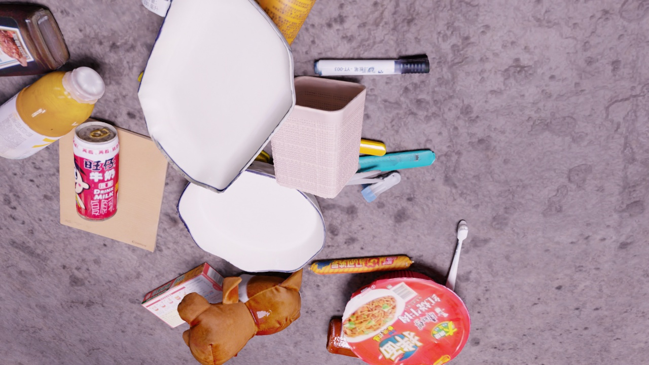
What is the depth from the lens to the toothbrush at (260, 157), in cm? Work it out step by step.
Edge pixels: (138, 76), (272, 163)
True size across the view ≈ 20.4 cm
Apparent size = √((272 - 138)² + (163 - 76)²) = 160 px
Focal length ≈ 470 px
Distance from the camera = focal length · true size / apparent size = 470 · 20.4 / 160 = 59.9 cm
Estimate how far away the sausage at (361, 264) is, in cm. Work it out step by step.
Edge pixels: (309, 269), (413, 261)
True size across the view ≈ 16.0 cm
Apparent size = √((413 - 309)² + (269 - 261)²) = 104 px
Distance from the camera = focal length · true size / apparent size = 470 · 16.0 / 104 = 72.3 cm
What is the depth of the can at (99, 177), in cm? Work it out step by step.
Edge pixels: (95, 121), (95, 220)
True size across the view ≈ 13.2 cm
Apparent size = 220 - 121 = 99 px
Distance from the camera = focal length · true size / apparent size = 470 · 13.2 / 99 = 62.7 cm
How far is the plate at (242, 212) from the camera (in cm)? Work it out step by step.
Edge pixels: (179, 216), (323, 216)
True size across the view ≈ 20.0 cm
Apparent size = 323 - 179 = 144 px
Distance from the camera = focal length · true size / apparent size = 470 · 20.0 / 144 = 65.3 cm
